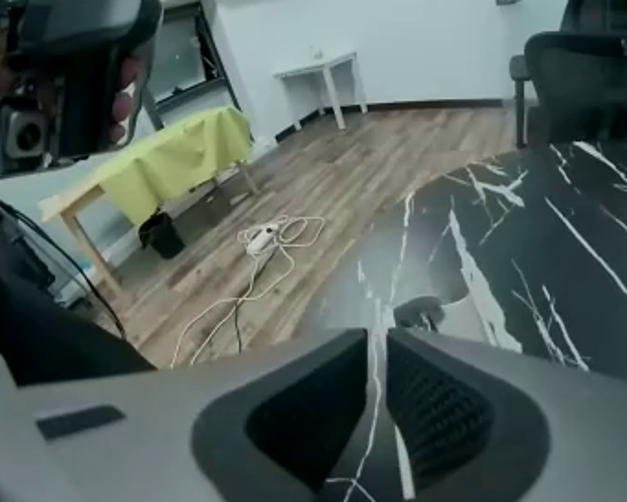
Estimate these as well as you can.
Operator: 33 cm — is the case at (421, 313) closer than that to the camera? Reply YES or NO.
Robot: YES
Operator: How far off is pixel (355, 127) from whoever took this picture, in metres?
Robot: It's roughly 2.701 m from the lens.
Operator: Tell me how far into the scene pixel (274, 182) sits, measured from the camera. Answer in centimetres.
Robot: 228.1 cm, roughly.
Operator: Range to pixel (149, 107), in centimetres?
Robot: It's roughly 237.8 cm from the lens.
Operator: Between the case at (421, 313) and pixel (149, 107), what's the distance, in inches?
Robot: Roughly 121.6 in in a straight line.
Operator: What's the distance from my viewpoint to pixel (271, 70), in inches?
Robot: 107.4 in or so.
